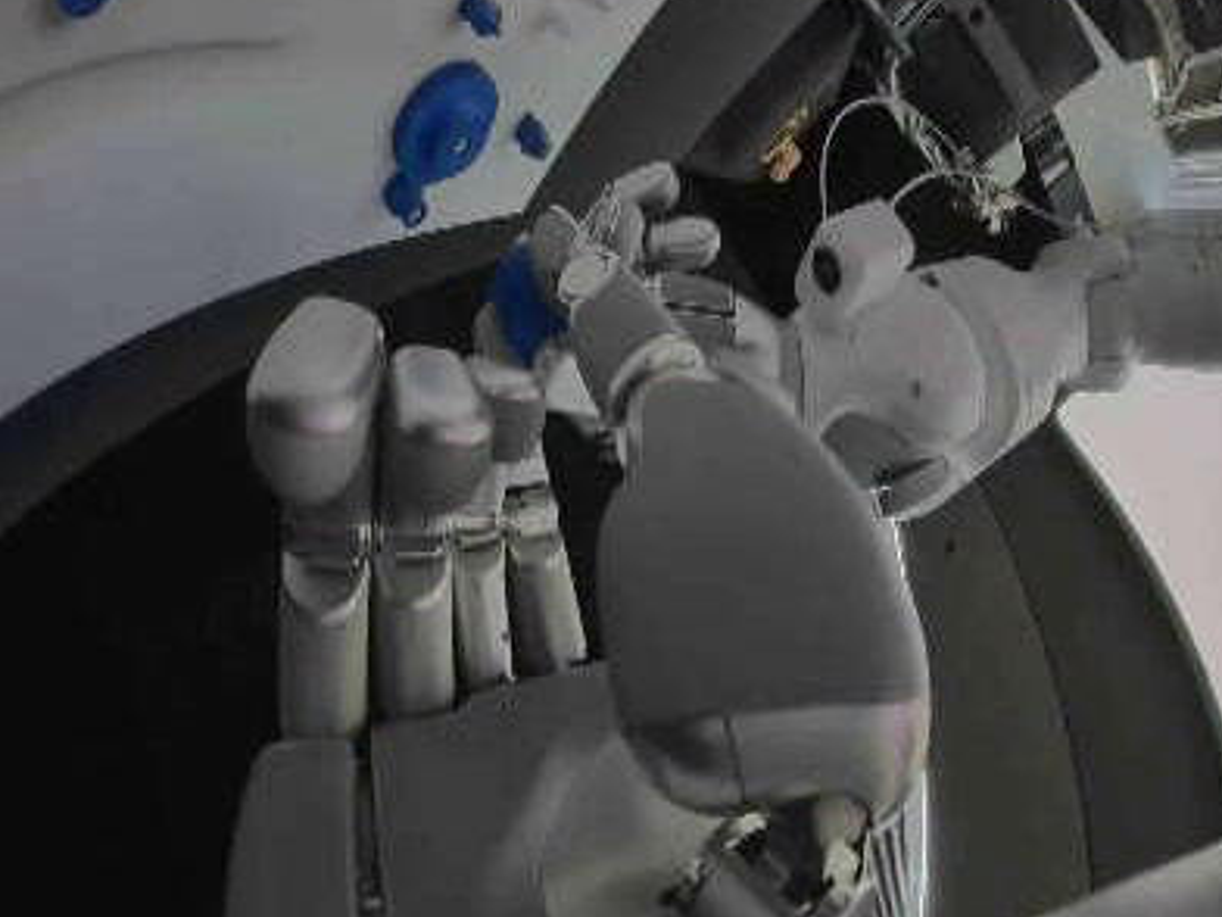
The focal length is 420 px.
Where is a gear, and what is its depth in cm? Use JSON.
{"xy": [444, 116], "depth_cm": 17.5}
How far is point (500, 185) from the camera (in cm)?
29.2
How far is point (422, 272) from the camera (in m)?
0.320
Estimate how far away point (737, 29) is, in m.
0.353
